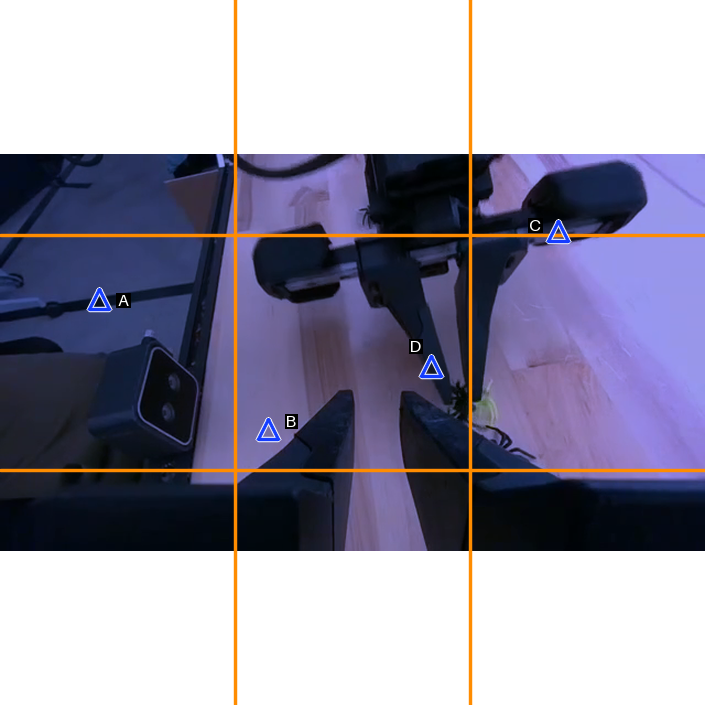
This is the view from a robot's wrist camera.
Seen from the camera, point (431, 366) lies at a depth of 18 centimeters.
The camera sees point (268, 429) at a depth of 20 centimeters.
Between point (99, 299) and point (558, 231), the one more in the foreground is point (558, 231).
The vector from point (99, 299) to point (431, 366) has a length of 178 centimeters.
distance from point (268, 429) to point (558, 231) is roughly 19 centimeters
